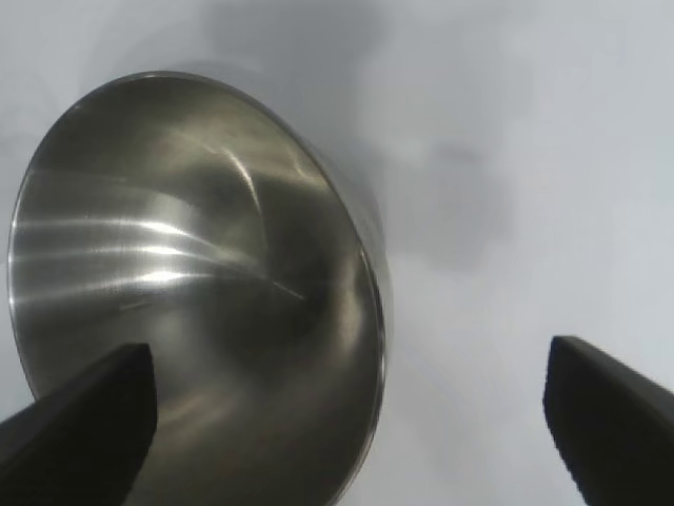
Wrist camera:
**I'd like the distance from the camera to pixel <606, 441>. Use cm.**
9.8 cm

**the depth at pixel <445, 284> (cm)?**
26.0 cm

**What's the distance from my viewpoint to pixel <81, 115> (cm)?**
22.3 cm

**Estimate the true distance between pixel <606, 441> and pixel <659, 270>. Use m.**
0.156 m

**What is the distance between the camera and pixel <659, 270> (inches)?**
8.9 in

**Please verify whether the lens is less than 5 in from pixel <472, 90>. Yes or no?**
no

